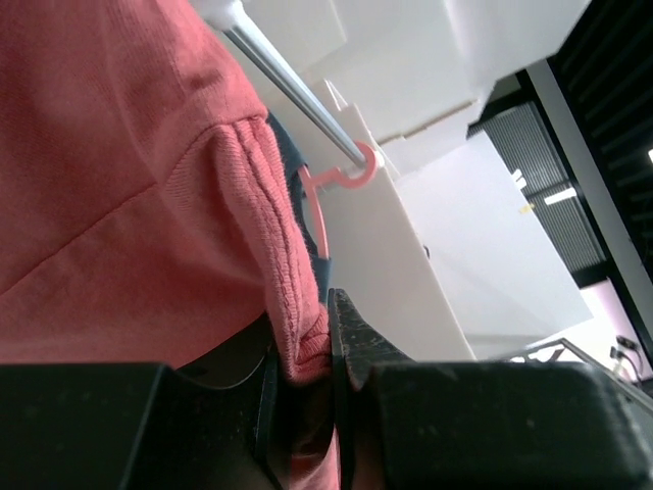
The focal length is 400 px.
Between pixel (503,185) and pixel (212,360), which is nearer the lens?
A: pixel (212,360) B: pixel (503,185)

A

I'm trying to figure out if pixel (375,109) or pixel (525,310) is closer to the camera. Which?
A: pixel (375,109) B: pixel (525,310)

A

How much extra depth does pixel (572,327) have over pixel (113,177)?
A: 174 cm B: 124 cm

A

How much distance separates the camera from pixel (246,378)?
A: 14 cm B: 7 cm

B

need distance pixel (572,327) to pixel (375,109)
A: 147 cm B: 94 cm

A

